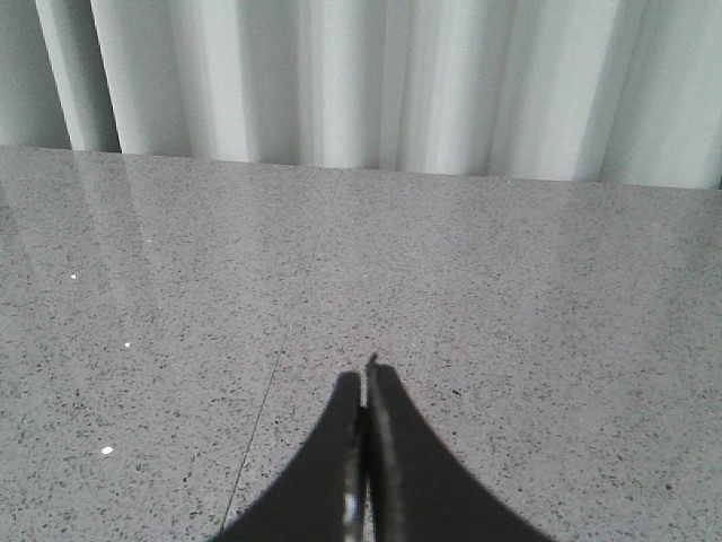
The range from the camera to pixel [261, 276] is 47 centimeters.
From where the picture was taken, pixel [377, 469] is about 9 centimeters away.
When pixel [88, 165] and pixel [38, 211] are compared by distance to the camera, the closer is pixel [38, 211].
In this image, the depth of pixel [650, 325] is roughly 43 centimeters.
